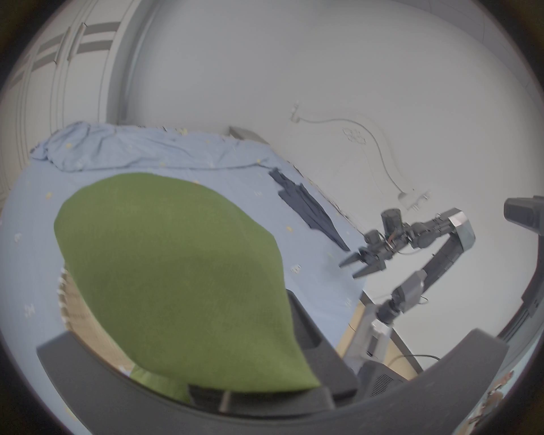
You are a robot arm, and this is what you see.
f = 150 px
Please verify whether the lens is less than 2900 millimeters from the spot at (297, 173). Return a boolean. true
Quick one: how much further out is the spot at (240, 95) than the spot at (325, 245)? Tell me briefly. by 644 millimeters
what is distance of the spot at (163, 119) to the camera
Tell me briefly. That's 1077 millimeters.
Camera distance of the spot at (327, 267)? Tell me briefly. Roughly 588 millimeters.
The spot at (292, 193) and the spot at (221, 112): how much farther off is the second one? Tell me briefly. About 483 millimeters.
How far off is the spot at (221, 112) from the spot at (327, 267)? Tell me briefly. About 1802 millimeters, straight-line.
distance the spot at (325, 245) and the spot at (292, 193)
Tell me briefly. Approximately 386 millimeters.
